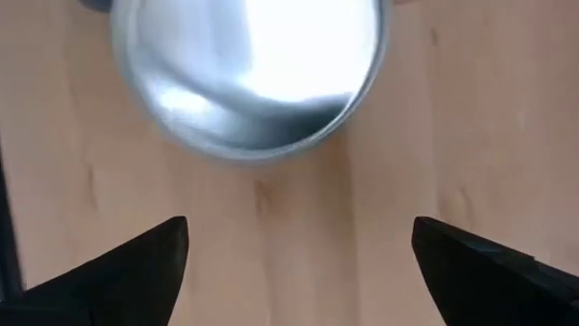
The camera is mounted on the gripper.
Input: Guess how far pixel [248, 172] is from the lens.
a: 19 centimeters
b: 7 centimeters
c: 11 centimeters
d: 4 centimeters
Output: a: 19 centimeters
Input: Distance of pixel [457, 156] relative to pixel [400, 128]?
a: 2 centimeters
b: 3 centimeters
Output: b: 3 centimeters
Input: Depth of pixel [403, 233] from the viewer?
a: 33 centimeters
b: 18 centimeters
Output: b: 18 centimeters
Input: distance from camera to pixel [400, 128]?
a: 6 centimeters
b: 10 centimeters
c: 18 centimeters
d: 4 centimeters
Output: c: 18 centimeters
Input: I want to know how far pixel [339, 290] is from the camera.
a: 8 centimeters
b: 18 centimeters
c: 12 centimeters
Output: b: 18 centimeters
Input: Where along the depth axis is pixel [488, 202], counting from the camera?
a: 52 centimeters
b: 18 centimeters
c: 89 centimeters
d: 30 centimeters
Output: b: 18 centimeters
Input: Quick one: depth of pixel [457, 156]?
a: 18 centimeters
b: 9 centimeters
Output: a: 18 centimeters
Input: Check: pixel [574, 225] nearer than 7 centimeters to camera?
a: Yes
b: No
Output: b: No
